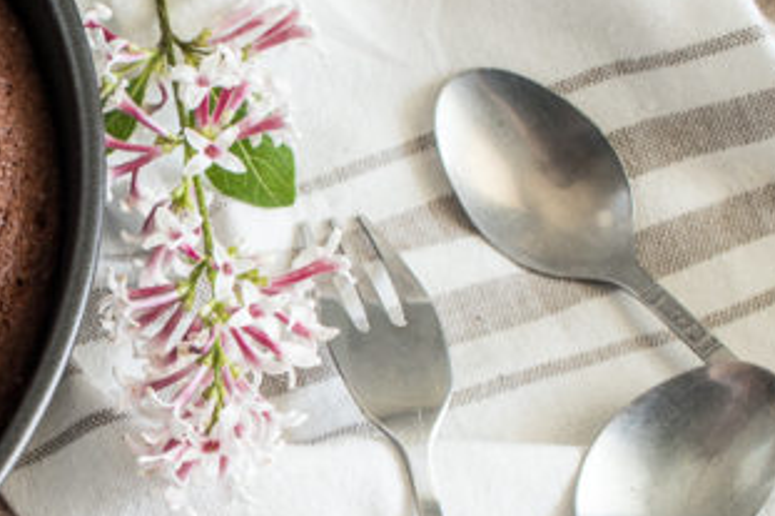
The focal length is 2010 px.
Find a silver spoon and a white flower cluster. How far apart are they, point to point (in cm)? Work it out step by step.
Silver spoon: pixel (651, 502), depth ≈ 35.6 cm
White flower cluster: pixel (185, 260), depth ≈ 33.6 cm
Difference in the image plane ≈ 9.3 cm
Depth difference = 35.6 - 33.6 = 2.0 cm
Total distance = √(difference in the image plane² + depth difference²) = √(9.3² + 2.0²) = 9.5 cm
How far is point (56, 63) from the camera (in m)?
0.33
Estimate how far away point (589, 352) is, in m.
0.37
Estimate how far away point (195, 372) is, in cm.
33.3
